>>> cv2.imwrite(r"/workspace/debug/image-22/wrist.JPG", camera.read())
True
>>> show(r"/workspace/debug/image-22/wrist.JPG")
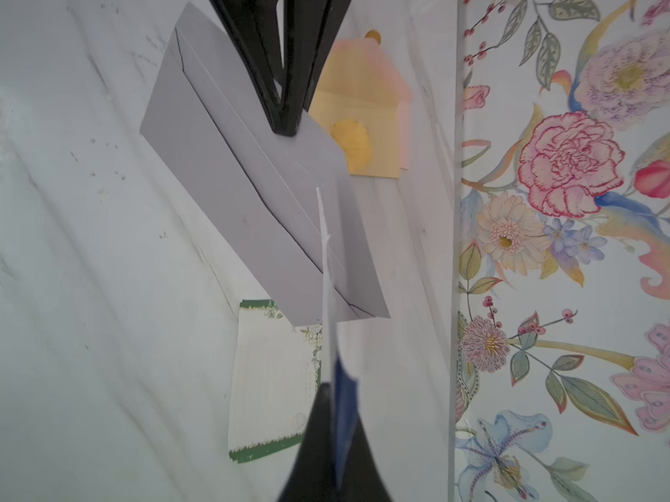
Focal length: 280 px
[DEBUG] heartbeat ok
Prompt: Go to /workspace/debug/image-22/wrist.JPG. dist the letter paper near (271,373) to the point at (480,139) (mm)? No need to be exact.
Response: 547

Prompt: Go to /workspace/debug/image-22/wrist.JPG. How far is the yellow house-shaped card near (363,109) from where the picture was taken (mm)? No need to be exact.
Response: 429

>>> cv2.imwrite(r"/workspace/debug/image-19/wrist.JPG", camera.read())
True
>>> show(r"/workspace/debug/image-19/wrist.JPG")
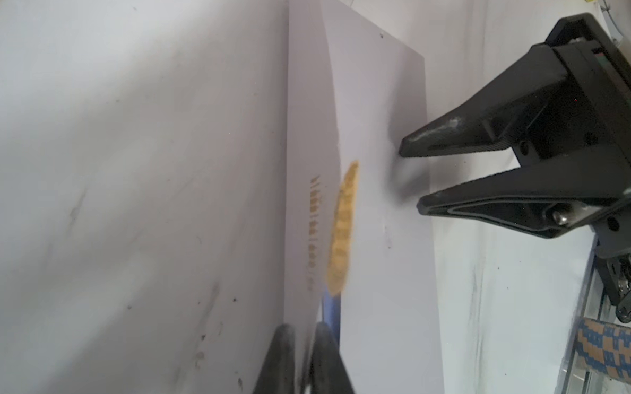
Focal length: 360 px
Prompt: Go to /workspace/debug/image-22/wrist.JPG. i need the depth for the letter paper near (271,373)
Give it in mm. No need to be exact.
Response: 353

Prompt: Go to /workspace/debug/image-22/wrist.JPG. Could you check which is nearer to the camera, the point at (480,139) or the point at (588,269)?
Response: point at (588,269)

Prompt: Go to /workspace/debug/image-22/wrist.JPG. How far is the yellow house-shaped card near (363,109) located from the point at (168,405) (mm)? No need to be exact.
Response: 438

